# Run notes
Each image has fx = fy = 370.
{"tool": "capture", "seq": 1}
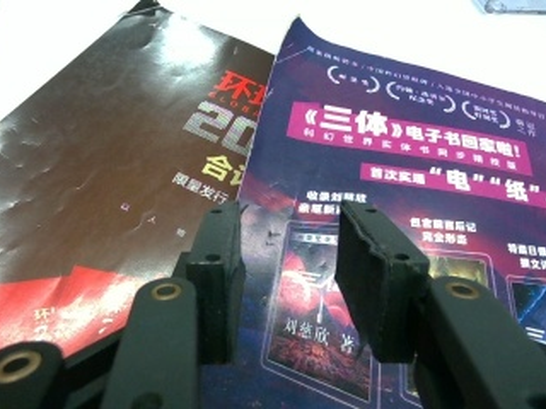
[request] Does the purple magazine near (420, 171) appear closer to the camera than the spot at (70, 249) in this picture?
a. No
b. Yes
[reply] a
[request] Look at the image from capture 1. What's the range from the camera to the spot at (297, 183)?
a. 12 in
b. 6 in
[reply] b
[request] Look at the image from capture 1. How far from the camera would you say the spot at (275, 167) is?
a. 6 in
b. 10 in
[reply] a
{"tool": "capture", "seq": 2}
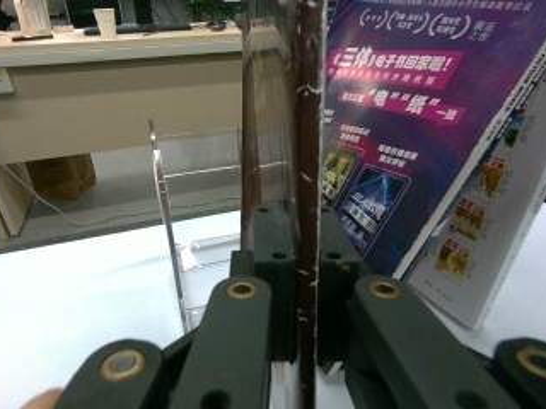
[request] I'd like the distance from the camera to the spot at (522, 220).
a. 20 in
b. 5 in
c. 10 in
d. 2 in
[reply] c
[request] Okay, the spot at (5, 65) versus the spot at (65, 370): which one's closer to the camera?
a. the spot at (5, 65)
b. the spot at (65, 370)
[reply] b
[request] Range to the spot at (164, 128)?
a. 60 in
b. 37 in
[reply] a
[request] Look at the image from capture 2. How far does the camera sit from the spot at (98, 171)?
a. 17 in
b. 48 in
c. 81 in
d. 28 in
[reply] c
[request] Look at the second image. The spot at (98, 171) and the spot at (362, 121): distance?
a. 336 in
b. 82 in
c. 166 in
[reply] b
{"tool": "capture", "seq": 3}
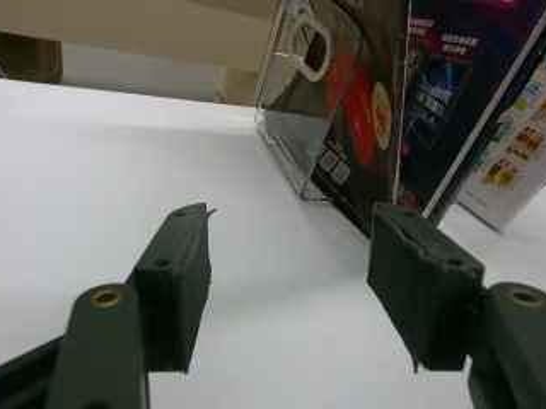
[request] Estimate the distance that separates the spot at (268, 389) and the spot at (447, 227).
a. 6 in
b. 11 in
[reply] b
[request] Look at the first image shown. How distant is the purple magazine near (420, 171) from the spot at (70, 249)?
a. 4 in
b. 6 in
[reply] b
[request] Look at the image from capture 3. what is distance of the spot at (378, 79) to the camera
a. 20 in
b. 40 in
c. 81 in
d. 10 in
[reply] d
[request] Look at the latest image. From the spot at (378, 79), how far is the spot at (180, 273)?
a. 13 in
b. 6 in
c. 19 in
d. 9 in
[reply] d
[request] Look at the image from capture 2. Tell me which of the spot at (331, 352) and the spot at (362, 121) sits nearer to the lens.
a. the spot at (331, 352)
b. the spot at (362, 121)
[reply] a
